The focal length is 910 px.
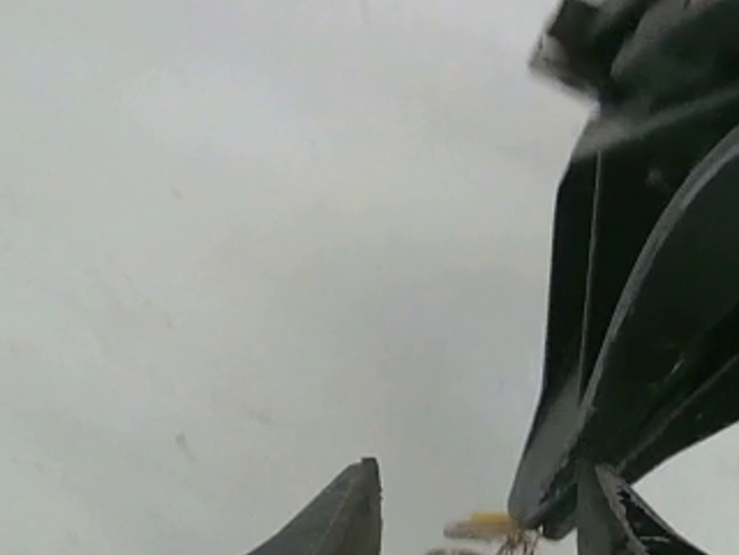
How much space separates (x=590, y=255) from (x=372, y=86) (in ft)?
1.129

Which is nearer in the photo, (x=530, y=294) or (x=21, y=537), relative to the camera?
(x=21, y=537)

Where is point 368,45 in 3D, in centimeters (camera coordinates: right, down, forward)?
(0.1, -12.8, 52.5)

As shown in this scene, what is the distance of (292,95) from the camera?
501 mm

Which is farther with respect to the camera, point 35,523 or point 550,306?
point 35,523

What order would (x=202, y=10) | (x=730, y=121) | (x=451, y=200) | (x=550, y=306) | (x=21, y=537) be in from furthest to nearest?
(x=202, y=10)
(x=451, y=200)
(x=21, y=537)
(x=550, y=306)
(x=730, y=121)

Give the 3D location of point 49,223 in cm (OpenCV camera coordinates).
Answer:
(-14.9, -2.4, 45.1)

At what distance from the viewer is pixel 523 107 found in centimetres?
50.5

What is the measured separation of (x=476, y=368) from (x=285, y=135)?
0.537 ft

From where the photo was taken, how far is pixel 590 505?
5.22 inches

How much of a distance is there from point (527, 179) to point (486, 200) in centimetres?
2.7

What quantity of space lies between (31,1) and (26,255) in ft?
0.547

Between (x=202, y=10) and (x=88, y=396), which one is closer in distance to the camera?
(x=88, y=396)

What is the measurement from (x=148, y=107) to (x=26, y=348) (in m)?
0.146

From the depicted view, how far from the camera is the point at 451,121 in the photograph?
49.7 cm

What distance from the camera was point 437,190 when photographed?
0.471 meters

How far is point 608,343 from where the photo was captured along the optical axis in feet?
0.495

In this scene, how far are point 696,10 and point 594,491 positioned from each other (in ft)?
0.225

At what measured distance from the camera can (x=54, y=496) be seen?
37.7 centimetres

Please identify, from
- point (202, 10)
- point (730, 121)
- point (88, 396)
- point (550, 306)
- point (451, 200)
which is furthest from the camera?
point (202, 10)

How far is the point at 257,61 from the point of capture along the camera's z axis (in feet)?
1.685

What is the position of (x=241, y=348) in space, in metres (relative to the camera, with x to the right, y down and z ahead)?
(-0.057, 0.033, 0.417)

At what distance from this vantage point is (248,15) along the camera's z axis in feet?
1.750
